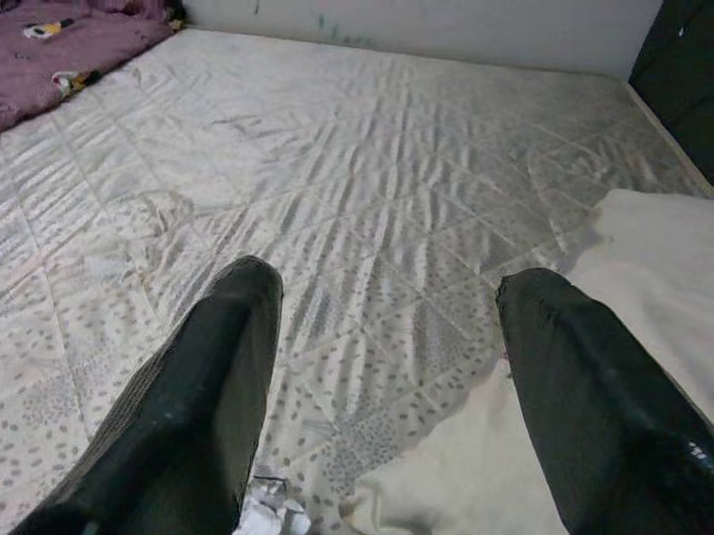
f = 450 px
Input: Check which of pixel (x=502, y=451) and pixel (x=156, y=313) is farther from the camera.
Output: pixel (x=156, y=313)
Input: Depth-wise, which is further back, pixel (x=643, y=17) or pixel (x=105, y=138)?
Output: pixel (x=643, y=17)
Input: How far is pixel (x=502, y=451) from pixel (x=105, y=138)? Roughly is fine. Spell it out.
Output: thirty-three inches
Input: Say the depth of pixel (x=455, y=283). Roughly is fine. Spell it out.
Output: twenty-four inches
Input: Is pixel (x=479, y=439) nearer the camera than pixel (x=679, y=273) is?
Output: yes
